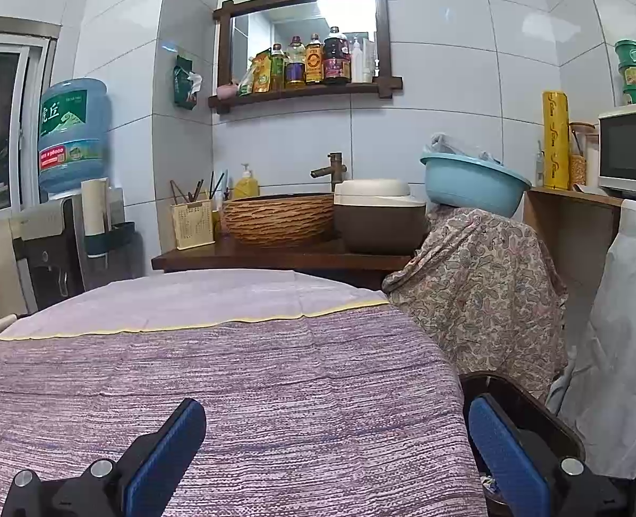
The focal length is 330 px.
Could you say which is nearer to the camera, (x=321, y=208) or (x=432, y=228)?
(x=432, y=228)

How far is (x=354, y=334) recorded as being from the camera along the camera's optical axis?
41.0 cm

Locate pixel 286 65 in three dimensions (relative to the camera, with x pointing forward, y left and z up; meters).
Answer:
(1.113, 0.130, 0.754)

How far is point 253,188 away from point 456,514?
1.27 m

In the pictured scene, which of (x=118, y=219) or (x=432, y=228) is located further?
(x=118, y=219)

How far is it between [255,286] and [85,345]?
321 mm

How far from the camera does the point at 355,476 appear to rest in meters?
0.19

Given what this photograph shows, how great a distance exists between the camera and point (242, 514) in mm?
159

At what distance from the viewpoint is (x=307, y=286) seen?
1.933 ft

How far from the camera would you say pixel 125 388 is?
11.52 inches

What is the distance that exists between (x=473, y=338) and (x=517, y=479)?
32.83 inches

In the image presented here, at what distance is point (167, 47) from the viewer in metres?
0.92

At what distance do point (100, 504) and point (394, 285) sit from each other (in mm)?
822

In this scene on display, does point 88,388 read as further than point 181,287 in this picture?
No

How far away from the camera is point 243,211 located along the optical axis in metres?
0.92

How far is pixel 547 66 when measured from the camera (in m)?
0.94

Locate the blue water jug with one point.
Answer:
[72,134]

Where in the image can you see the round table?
(209, 401)

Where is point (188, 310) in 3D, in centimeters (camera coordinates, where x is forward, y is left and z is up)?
(49.7, 21.1, -7.9)
